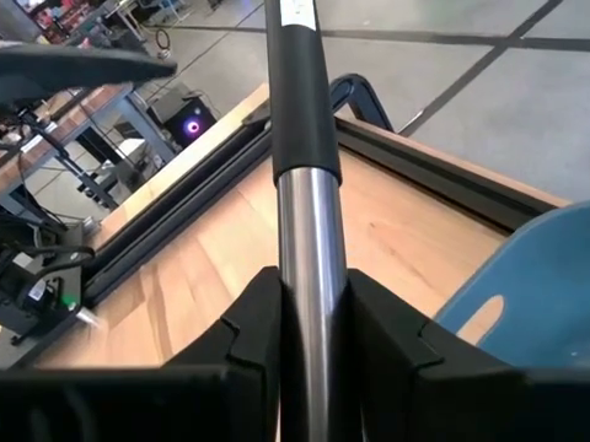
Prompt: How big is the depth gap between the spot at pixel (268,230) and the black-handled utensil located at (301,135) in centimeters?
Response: 25.4

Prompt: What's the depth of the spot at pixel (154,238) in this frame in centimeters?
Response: 43.2

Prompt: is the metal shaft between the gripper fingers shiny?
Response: Yes, it's shiny silver metal.

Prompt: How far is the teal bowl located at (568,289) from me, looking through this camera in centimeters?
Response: 15.5

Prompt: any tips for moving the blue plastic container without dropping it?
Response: Grip it firmly through the oval cutout near its rim and keep it level.

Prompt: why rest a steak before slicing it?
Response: So it keeps more of its juices.

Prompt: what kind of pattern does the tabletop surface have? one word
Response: Woodgrain

